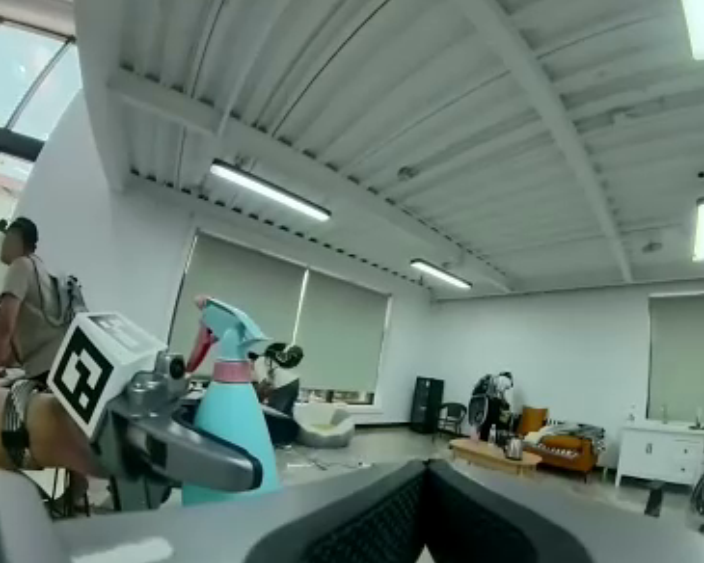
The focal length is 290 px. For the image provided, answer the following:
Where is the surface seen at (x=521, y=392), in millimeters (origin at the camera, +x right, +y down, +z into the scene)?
(2716, 1796, 3967)

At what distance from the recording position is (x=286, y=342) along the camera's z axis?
187.57 inches

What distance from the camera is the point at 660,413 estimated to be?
218.6cm

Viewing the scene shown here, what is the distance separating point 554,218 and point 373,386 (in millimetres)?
4327

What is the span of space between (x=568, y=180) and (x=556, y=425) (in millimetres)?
3237

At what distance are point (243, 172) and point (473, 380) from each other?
187.06 inches

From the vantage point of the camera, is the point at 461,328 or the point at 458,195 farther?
the point at 461,328

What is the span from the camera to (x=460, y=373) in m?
5.11

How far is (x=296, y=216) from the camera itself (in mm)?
4157

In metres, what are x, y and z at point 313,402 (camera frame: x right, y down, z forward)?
(-0.726, 2.043, 4.859)

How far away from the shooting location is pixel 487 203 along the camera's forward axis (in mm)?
2717

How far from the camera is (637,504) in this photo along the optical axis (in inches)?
58.64

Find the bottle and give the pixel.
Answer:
(232, 423)

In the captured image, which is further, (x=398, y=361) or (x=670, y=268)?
(x=398, y=361)

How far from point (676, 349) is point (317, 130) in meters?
4.96

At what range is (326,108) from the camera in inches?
84.20

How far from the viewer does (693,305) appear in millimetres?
2209

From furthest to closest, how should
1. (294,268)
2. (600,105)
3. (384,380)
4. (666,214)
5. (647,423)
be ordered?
(384,380)
(294,268)
(647,423)
(666,214)
(600,105)
